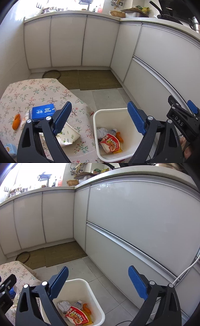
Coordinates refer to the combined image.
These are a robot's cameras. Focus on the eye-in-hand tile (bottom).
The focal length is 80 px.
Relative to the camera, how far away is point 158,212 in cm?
18.6

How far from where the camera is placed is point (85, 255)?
0.876 meters

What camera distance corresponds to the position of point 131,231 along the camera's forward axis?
1.020ft

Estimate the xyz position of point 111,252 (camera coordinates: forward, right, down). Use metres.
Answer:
(0.447, 0.076, 0.037)

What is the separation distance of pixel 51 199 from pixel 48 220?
0.247 metres

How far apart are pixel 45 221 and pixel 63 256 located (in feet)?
1.514

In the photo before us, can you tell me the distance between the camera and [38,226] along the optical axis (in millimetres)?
687

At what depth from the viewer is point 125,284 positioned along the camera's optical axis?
1.284ft

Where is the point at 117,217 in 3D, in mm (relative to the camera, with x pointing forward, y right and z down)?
(354, 96, -138)

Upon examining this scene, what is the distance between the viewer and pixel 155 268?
235mm

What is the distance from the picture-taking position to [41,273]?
21.33 inches

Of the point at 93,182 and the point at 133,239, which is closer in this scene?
the point at 133,239

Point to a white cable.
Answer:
[189, 267]

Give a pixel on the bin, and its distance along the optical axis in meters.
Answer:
(86,283), 0.295 meters

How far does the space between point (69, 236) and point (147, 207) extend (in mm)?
976

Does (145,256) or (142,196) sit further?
(145,256)

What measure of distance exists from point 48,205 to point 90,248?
68.1cm

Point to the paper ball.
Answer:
(63, 305)

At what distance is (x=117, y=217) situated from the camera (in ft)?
1.159
